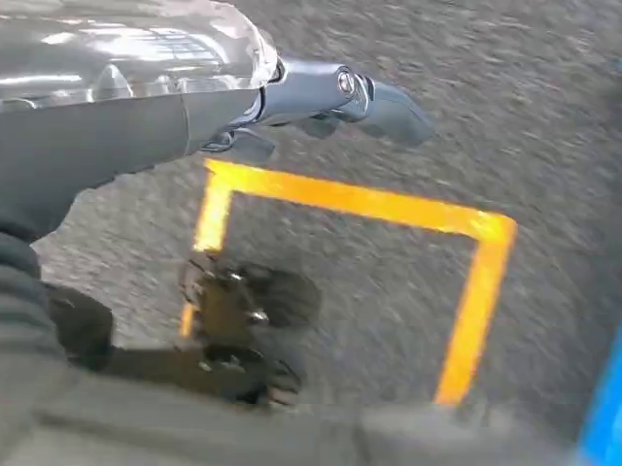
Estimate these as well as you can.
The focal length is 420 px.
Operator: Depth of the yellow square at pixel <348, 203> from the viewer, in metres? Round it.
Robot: About 0.55 metres from the camera.
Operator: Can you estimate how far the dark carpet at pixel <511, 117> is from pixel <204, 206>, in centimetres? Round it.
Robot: About 42 centimetres apart.
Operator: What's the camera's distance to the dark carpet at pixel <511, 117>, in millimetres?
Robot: About 511 millimetres from the camera.
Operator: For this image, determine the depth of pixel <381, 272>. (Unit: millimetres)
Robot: Close to 552 millimetres.
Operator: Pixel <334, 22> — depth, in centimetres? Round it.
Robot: It's 53 centimetres away.
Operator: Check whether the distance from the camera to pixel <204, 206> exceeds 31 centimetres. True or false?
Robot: true
